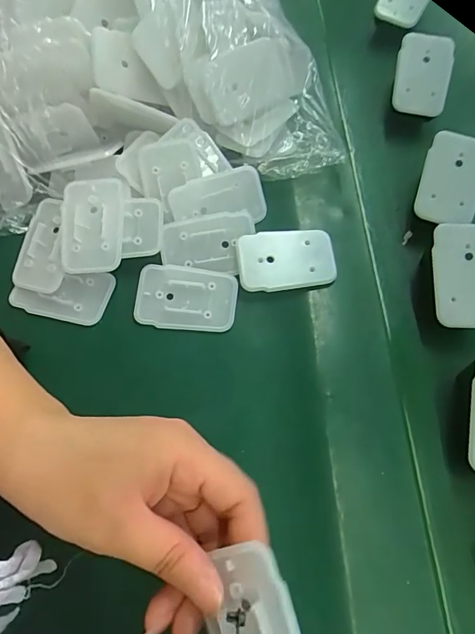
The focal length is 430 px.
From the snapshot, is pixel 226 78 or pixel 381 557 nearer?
pixel 381 557

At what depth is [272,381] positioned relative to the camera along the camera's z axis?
0.290 metres

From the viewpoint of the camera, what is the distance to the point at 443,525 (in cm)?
25.5

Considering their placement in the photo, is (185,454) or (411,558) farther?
(411,558)

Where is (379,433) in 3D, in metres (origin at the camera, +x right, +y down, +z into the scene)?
(0.089, 0.073, 0.271)

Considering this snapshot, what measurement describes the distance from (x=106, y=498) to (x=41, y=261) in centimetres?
19.6

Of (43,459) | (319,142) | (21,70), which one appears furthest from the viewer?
(319,142)

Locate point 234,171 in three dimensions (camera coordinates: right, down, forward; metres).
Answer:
(-0.002, -0.103, 0.307)

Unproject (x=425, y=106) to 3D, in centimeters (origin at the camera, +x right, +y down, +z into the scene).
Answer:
(14.8, -16.6, 34.1)

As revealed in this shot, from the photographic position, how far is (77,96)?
0.313 metres

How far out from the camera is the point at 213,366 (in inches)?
11.74

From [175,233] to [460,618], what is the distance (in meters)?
0.290

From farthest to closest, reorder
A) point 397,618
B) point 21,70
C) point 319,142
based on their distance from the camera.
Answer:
1. point 319,142
2. point 21,70
3. point 397,618

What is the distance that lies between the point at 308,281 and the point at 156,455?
16.7cm

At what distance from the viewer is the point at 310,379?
0.286m

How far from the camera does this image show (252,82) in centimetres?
30.8

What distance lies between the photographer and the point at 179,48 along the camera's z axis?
0.286 meters

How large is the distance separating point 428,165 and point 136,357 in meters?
0.248

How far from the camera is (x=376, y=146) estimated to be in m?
0.355

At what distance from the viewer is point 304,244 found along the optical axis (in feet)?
0.999

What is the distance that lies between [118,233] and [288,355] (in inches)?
5.70

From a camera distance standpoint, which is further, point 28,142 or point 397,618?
point 28,142

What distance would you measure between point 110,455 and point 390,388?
7.28 inches
